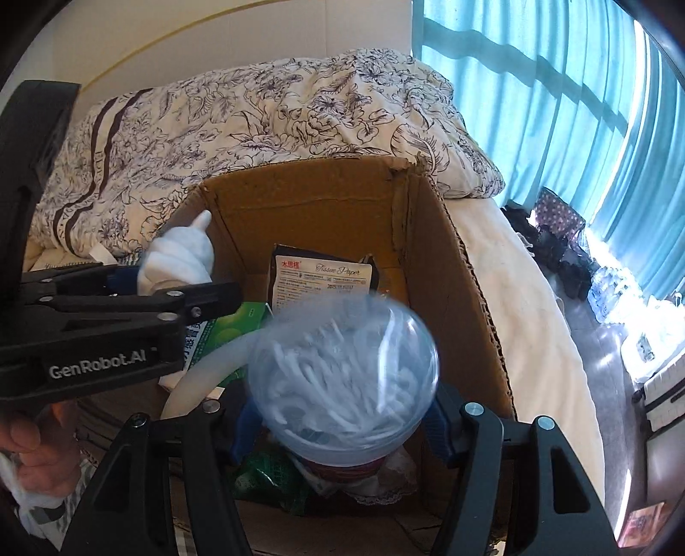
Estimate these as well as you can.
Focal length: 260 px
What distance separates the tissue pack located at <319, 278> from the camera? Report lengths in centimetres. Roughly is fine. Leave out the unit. 25
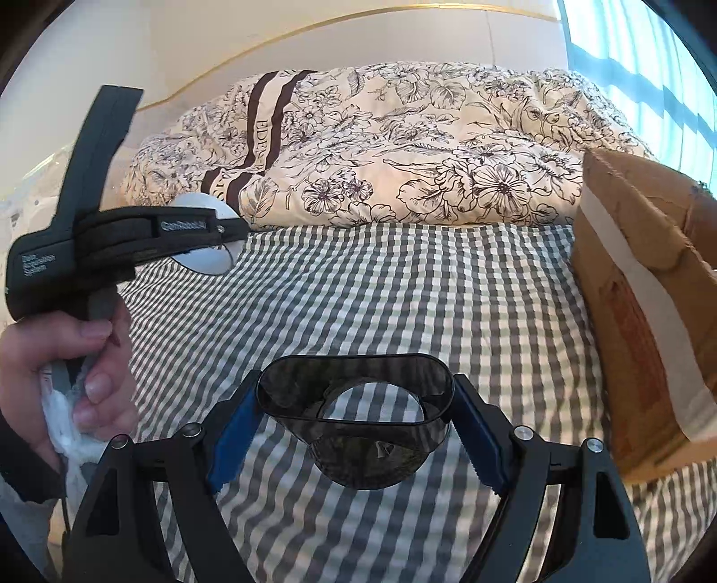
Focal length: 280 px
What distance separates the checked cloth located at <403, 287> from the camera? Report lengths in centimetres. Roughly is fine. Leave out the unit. 31
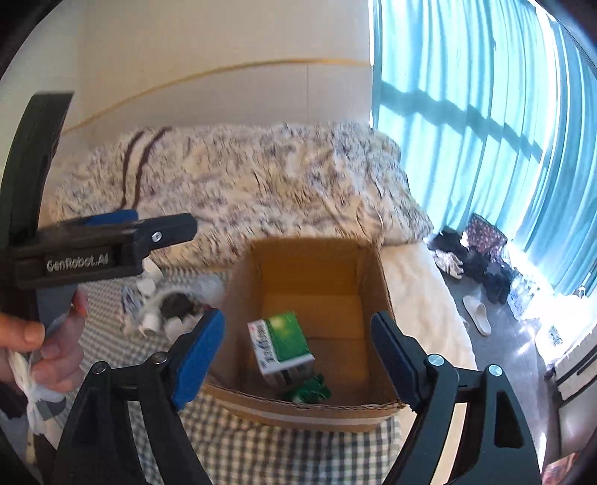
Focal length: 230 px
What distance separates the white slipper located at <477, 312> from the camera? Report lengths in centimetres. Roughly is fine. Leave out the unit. 100
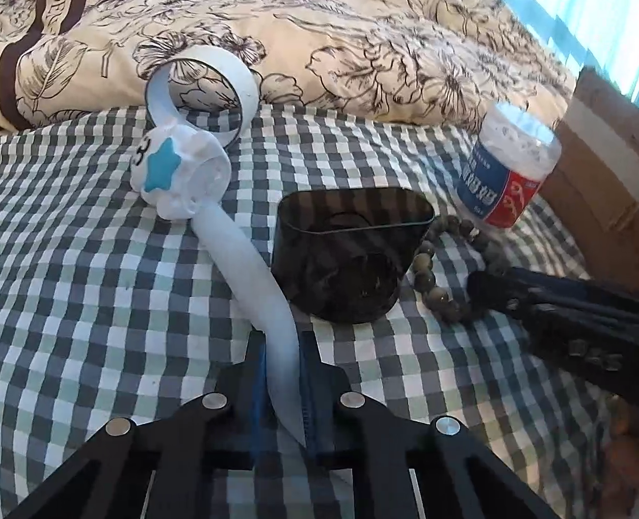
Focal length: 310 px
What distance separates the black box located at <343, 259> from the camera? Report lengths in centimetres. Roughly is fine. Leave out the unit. 13
